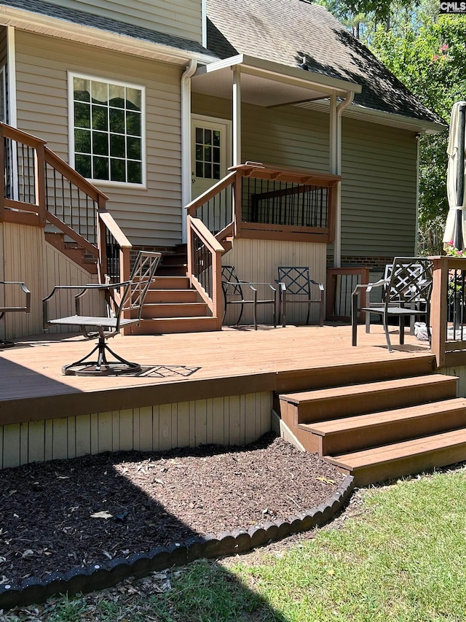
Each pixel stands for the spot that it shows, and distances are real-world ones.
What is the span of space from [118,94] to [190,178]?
59.9 inches

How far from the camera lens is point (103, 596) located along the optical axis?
229cm

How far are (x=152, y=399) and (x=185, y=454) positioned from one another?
1.30 feet

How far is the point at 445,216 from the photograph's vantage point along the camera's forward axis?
17.4 meters

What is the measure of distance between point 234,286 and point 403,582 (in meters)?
5.93

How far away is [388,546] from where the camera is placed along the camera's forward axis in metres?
2.79

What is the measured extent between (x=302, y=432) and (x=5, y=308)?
3.18 m

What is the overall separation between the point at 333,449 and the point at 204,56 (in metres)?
6.63

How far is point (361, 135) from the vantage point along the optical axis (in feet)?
39.0

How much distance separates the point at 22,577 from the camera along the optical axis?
2250 millimetres

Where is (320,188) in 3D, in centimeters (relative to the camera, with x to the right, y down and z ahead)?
(138, -195, 952)

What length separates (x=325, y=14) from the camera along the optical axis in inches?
544

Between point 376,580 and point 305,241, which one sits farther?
point 305,241

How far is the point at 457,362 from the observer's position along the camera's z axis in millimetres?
5312

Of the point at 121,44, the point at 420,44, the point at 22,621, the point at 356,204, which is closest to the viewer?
the point at 22,621

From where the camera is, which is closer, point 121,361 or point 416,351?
point 121,361

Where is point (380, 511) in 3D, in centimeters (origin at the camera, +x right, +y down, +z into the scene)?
(79, 107, 319)

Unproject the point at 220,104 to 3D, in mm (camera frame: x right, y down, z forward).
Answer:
(-212, -3424, 9938)

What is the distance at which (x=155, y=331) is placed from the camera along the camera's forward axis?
21.9 feet

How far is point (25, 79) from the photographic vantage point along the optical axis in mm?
7363

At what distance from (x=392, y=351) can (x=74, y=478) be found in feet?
10.4

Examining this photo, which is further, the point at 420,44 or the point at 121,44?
the point at 420,44

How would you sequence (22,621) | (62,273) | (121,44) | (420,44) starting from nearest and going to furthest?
1. (22,621)
2. (62,273)
3. (121,44)
4. (420,44)
